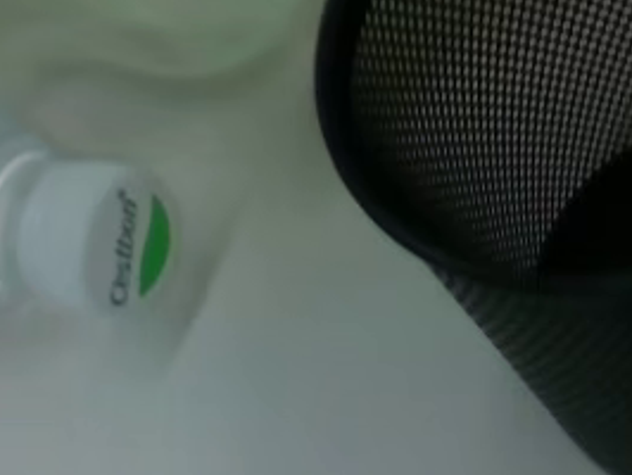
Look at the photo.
[request] Along the viewing direction, how far away is the spot at (497, 371) (cm)?
[reply] 28.2 cm
[request] Out of the spot at (338, 207) and the spot at (483, 276), which is closer in?
[reply] the spot at (483, 276)
[request] Report the depth value at the spot at (300, 312). I need it in cm.
[reply] 30.8 cm
[request] What's the distance between the spot at (483, 276) and the spot at (338, 207) (cm)?
[reply] 13.8 cm
[request] Based on this photo, what's the distance between the spot at (545, 388) and the spot at (210, 264) (cm)?
[reply] 11.9 cm
